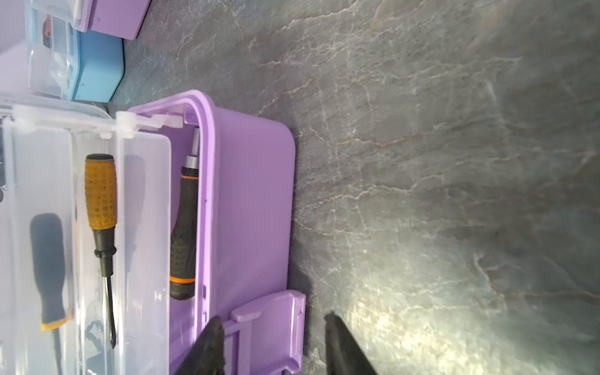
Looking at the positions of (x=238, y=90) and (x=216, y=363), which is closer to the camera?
(x=216, y=363)

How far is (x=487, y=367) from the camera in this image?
0.12 meters

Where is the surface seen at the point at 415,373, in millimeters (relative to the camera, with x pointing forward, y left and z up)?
(134, -54, -82)

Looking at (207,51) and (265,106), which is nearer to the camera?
(265,106)

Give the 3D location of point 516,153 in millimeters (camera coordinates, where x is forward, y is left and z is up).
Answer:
(108, -79, 12)

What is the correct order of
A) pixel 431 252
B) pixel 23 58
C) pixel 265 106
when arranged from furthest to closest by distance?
pixel 23 58, pixel 265 106, pixel 431 252

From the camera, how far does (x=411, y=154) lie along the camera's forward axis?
13.1cm

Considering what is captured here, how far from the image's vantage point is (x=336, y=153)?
0.512 ft

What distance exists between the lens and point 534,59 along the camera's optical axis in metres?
0.10

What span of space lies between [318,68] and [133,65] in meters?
0.36

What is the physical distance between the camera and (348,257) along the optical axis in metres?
0.15

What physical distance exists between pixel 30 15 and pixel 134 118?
1.547 ft

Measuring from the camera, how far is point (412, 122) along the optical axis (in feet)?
0.43

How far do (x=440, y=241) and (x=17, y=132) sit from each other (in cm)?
19.6

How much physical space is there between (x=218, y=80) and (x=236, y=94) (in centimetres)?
3.1

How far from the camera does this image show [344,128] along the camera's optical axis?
0.499 ft

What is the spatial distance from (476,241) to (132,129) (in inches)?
5.79

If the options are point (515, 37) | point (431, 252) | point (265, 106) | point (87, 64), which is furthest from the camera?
point (87, 64)

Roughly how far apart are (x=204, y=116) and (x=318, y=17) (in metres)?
0.10

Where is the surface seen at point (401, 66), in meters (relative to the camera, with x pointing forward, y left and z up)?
(0.131, -0.047, 0.054)

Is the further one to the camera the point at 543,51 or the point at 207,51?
the point at 207,51

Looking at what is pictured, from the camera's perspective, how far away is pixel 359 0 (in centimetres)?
14.3

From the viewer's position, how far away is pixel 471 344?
119 millimetres
